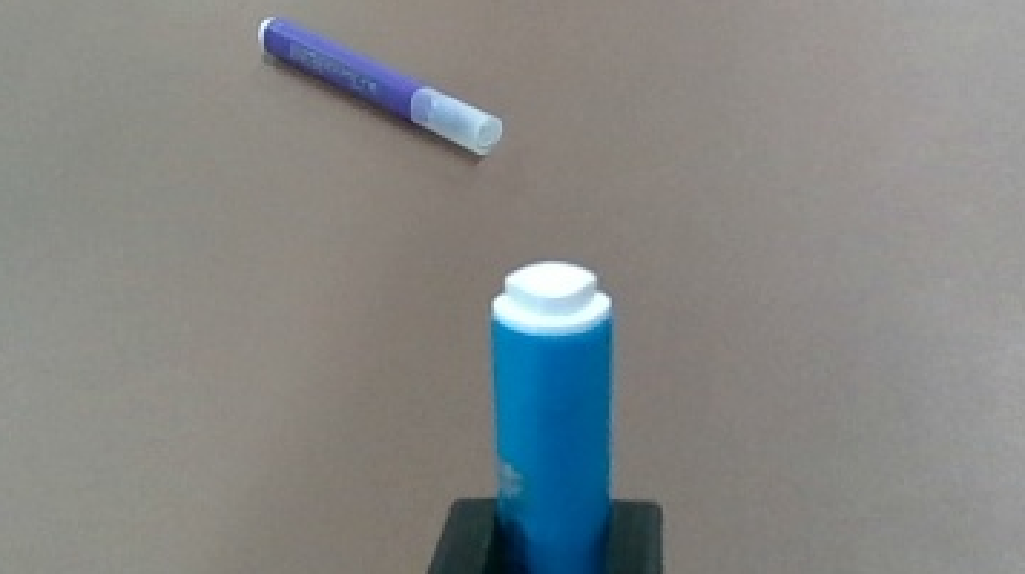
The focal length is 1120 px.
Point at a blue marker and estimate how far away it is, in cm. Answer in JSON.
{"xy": [549, 325], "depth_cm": 13.8}
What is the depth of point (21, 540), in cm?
34.6
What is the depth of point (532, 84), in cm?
43.5
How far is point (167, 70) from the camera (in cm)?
48.7
